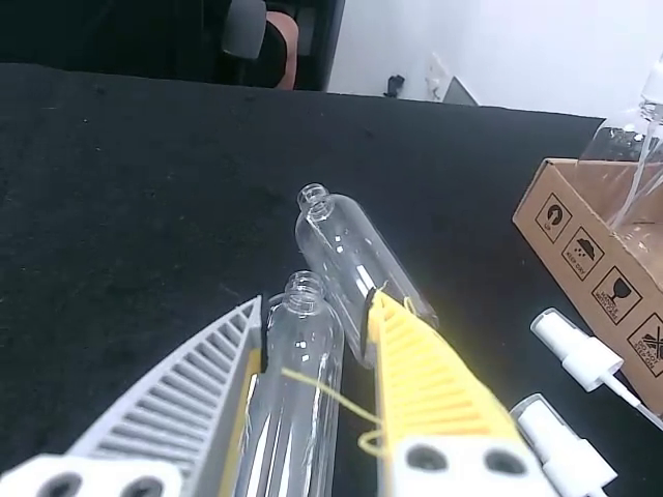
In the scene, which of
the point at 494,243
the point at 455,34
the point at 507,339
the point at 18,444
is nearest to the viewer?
the point at 18,444

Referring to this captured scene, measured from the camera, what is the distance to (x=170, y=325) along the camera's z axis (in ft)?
0.750

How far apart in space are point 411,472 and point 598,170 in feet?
0.927

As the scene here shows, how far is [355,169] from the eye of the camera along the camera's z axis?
35.1 centimetres

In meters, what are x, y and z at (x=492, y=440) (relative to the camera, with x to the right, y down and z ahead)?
(0.030, 0.033, 0.081)

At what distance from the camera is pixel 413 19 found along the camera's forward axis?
1610 millimetres

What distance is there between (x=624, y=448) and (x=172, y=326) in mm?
222

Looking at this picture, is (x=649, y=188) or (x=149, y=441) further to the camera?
(x=649, y=188)

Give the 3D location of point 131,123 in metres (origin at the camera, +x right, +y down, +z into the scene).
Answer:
(-0.136, -0.087, 0.342)

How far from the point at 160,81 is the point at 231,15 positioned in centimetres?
47.2

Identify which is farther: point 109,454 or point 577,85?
point 577,85

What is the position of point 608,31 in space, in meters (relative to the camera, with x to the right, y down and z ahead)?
(0.569, -0.417, 0.925)

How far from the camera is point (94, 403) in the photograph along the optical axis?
196 mm

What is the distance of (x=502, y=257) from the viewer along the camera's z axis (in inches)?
12.09

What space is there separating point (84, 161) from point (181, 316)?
0.141 m

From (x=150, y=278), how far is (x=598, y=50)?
1043mm

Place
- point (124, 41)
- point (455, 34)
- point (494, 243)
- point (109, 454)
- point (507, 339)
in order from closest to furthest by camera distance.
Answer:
1. point (109, 454)
2. point (507, 339)
3. point (494, 243)
4. point (124, 41)
5. point (455, 34)

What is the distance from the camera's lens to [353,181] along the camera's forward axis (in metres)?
0.339

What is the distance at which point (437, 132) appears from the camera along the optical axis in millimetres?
411

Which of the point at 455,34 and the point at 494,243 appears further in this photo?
the point at 455,34

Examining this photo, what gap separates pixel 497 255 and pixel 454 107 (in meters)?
0.198

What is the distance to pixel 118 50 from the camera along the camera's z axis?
0.598 meters

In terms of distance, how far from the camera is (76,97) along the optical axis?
13.91 inches
